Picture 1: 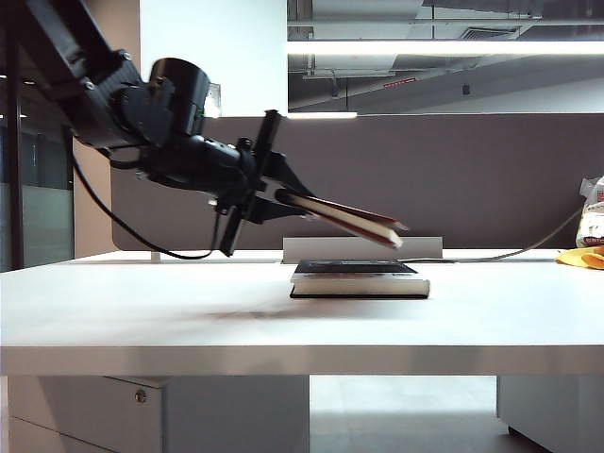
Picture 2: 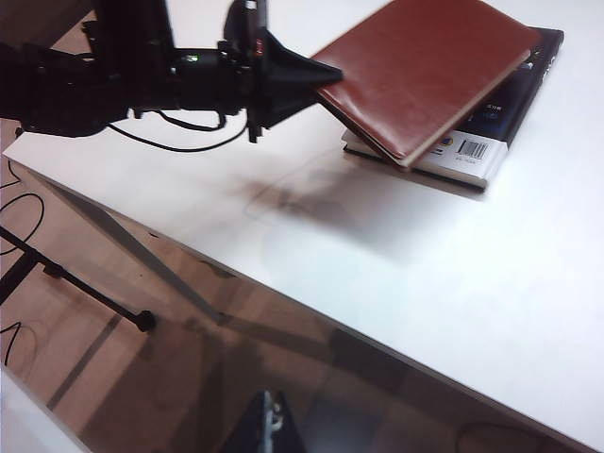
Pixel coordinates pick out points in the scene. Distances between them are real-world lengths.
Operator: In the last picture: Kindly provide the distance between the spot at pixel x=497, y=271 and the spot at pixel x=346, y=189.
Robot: It comes to 0.186 metres.
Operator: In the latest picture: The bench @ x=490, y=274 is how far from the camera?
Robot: 0.407 metres.
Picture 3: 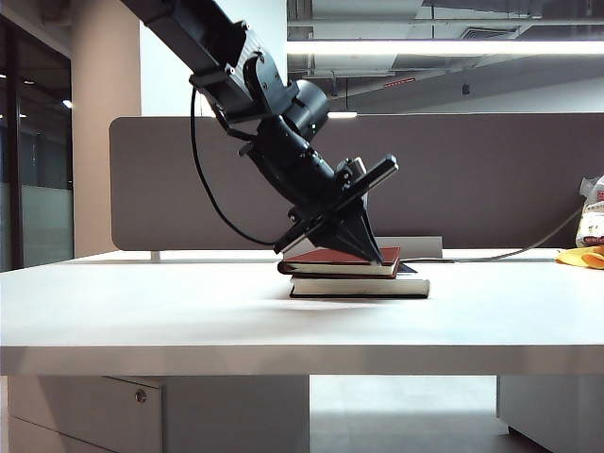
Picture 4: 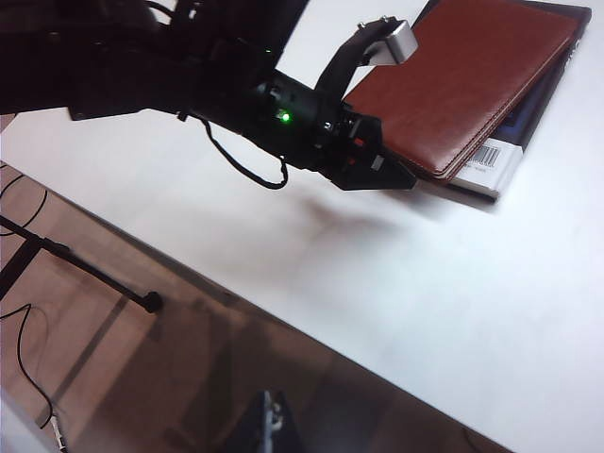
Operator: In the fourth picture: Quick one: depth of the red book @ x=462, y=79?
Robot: 0.432 metres from the camera.
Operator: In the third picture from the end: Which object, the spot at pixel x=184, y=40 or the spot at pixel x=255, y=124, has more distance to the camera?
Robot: The spot at pixel x=184, y=40 is deeper.
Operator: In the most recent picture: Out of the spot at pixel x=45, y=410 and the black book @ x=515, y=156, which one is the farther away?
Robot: I think the spot at pixel x=45, y=410.
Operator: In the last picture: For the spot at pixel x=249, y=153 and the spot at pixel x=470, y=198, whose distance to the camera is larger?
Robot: The more distant is the spot at pixel x=249, y=153.
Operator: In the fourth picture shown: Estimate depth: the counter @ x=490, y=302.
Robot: Estimated at 0.371 metres.
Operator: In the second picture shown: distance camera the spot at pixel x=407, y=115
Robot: Its depth is about 0.403 metres.
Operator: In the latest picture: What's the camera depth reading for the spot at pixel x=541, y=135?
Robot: Estimated at 0.430 metres.
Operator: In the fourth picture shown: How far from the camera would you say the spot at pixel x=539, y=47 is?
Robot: 0.424 metres, roughly.
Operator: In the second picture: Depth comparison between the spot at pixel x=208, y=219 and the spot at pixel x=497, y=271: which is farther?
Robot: The spot at pixel x=208, y=219, I'd say.
